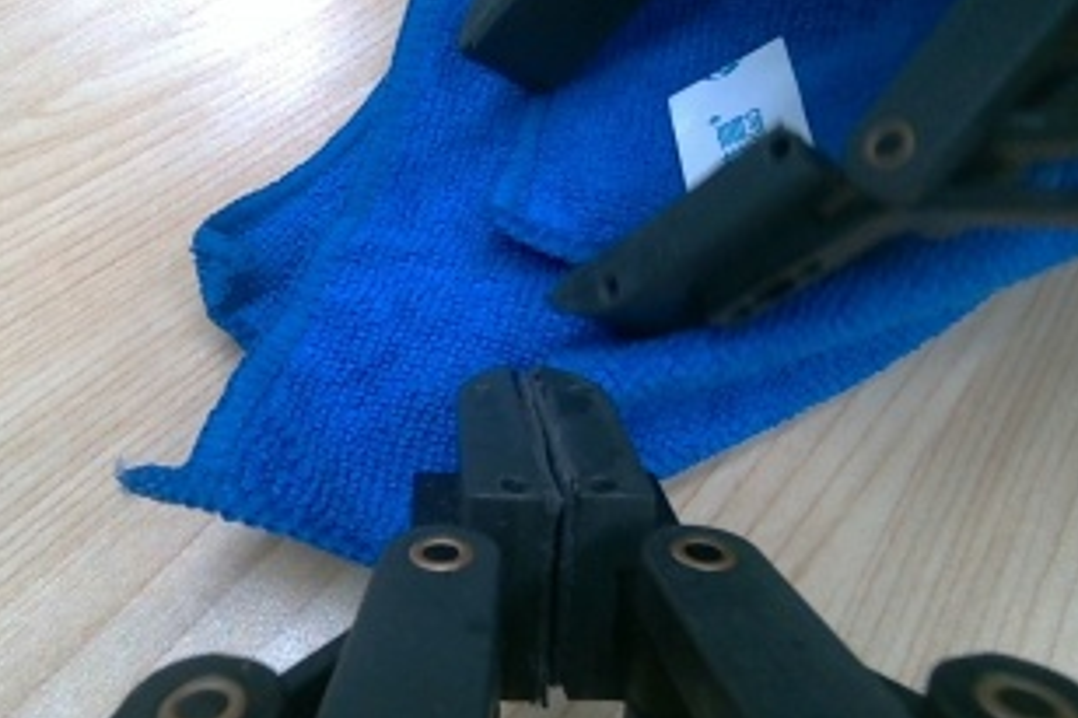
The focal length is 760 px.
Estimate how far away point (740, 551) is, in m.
0.069
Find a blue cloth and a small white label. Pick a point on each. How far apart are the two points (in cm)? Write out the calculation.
Blue cloth: pixel (379, 271), depth ≈ 12.6 cm
Small white label: pixel (740, 103), depth ≈ 12.8 cm
Difference in the image plane ≈ 6.7 cm
Depth difference = 12.8 − 12.6 = 0.2 cm
Distance = √(difference in the image plane² + depth difference²) = √(6.7² + 0.2²) = 6.7 cm
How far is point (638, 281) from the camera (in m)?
0.100
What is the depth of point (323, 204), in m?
0.143
